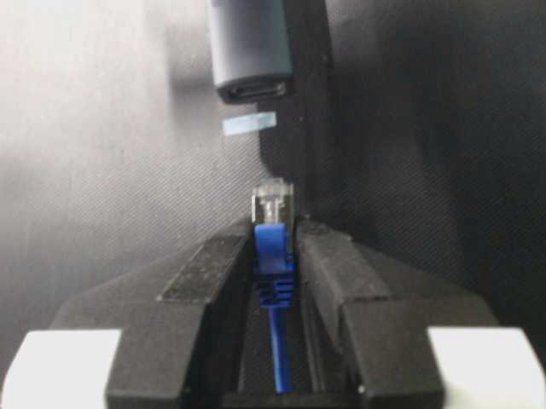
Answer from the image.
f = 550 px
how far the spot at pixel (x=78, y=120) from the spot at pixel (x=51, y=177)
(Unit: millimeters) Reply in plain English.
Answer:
Straight-line distance, the spot at pixel (x=78, y=120) to the spot at pixel (x=51, y=177): 20mm.
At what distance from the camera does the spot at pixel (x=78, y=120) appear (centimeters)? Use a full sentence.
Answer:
Along the camera's viewing axis, the spot at pixel (x=78, y=120) is 17.7cm out.
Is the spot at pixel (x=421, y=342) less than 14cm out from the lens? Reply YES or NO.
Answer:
YES
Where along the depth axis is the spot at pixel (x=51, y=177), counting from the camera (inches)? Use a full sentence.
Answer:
The depth of the spot at pixel (x=51, y=177) is 6.8in.
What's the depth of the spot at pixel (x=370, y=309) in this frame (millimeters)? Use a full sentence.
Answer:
The spot at pixel (x=370, y=309) is at a depth of 84mm.
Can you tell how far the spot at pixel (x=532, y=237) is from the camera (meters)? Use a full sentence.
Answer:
The range from the camera to the spot at pixel (x=532, y=237) is 0.153m.
